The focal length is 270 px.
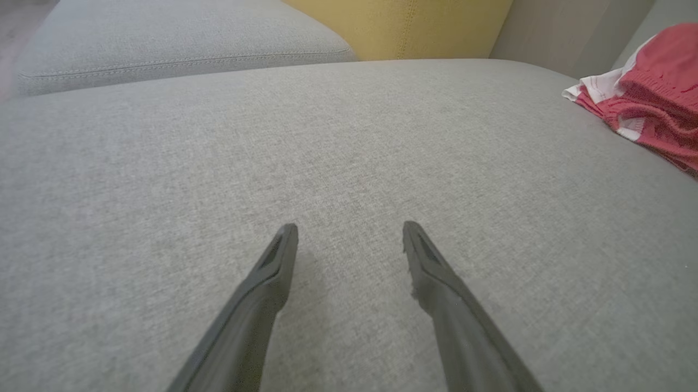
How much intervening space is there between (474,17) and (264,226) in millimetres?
629

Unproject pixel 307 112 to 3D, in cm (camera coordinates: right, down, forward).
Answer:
(-3.0, -6.8, 19.0)

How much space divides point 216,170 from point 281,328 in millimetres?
88

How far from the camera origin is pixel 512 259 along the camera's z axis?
4.81 inches

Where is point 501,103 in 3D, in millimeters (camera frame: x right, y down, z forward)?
(147, -101, 253)

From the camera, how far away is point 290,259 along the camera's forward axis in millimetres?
91

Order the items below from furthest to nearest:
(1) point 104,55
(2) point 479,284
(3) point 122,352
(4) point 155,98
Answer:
1. (1) point 104,55
2. (4) point 155,98
3. (2) point 479,284
4. (3) point 122,352

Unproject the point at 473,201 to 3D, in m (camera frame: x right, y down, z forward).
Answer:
(0.068, -0.003, 0.144)

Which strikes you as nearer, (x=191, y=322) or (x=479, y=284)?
(x=191, y=322)

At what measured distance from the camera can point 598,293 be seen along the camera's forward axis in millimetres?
119

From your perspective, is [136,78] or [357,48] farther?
[357,48]

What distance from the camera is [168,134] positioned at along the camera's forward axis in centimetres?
15.5

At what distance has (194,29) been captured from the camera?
41.1 cm

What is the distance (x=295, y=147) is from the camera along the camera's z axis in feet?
0.51

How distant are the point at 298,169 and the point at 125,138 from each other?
0.339ft

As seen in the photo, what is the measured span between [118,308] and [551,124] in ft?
1.05

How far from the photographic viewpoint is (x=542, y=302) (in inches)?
4.34

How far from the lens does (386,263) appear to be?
0.364 feet

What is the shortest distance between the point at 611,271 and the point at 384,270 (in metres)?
0.12

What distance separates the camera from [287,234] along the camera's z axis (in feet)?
0.32

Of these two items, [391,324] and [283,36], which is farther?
[283,36]

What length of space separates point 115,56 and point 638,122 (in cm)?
62.5

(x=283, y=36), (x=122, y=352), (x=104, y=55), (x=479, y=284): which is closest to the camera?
(x=122, y=352)
